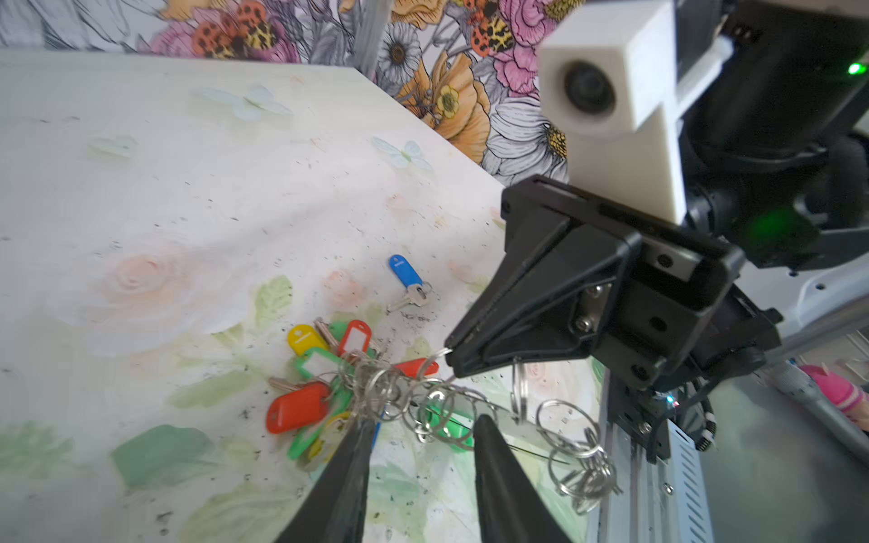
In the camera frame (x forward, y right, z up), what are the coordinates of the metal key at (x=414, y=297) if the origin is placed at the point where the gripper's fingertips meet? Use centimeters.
(23.7, -0.9, 1.5)
